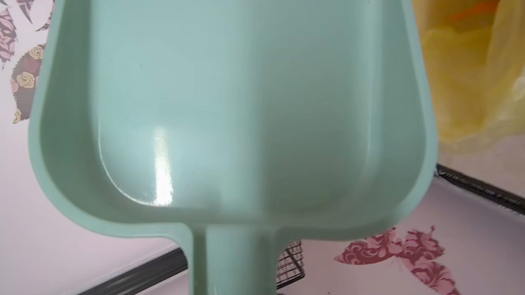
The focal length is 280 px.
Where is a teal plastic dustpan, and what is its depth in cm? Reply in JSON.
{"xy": [234, 127], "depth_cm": 12.6}
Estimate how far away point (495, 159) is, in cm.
45.2
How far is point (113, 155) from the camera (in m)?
0.123
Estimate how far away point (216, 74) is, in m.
0.130
